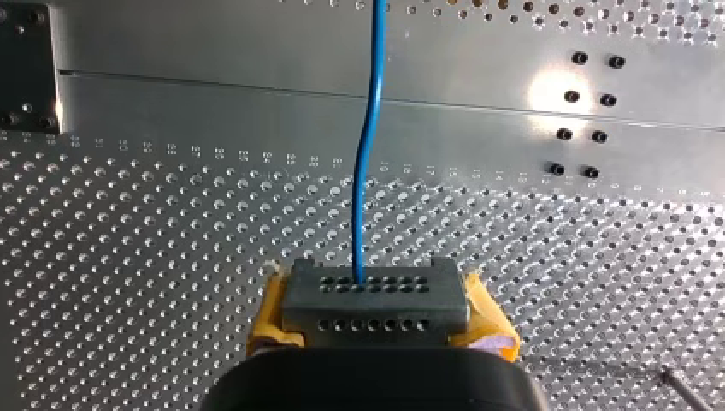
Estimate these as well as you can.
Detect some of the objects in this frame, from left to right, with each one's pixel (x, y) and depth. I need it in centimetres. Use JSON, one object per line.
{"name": "black metal plate", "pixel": [28, 86], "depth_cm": 41.5}
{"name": "metal rod", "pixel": [669, 375], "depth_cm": 50.1}

